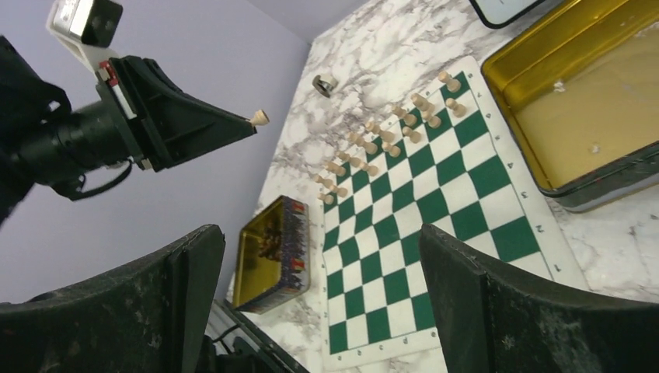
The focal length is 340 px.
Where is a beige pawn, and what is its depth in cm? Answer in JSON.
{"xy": [444, 77], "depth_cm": 42.5}
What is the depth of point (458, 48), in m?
0.467
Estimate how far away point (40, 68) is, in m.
0.634
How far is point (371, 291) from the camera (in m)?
0.435
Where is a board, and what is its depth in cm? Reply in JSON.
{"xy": [456, 184], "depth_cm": 39.0}
